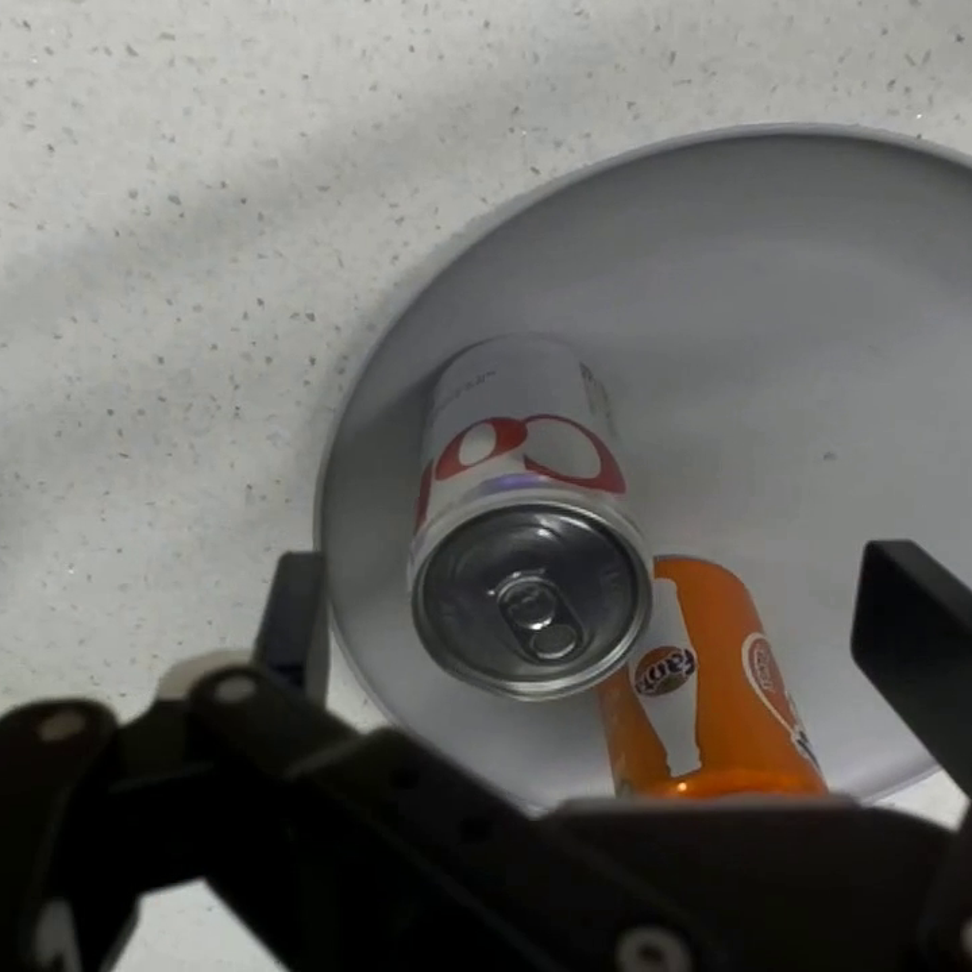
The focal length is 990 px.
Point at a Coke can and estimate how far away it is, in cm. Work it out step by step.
Location: (527, 544)
Edge pixels: (417, 517), (631, 517)
Size in the image = 631 - 417 = 214 px
Physical size ≈ 4.8 cm
Depth = focal length * physical size / size in the image = 990 * 4.8 / 214 = 22.2 cm
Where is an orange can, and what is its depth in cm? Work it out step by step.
Location: (701, 720)
Edge pixels: (600, 702), (777, 668)
Size in the image = sqrt((777 - 600)^2 + (702 - 668)^2) = 180 px
Physical size ≈ 5.3 cm
Depth = focal length * physical size / size in the image = 990 * 5.3 / 180 = 29.1 cm
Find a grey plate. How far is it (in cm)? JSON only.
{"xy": [851, 321], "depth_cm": 29.4}
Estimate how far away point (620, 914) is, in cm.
7.1
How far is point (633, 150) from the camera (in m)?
0.28
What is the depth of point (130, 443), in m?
0.33
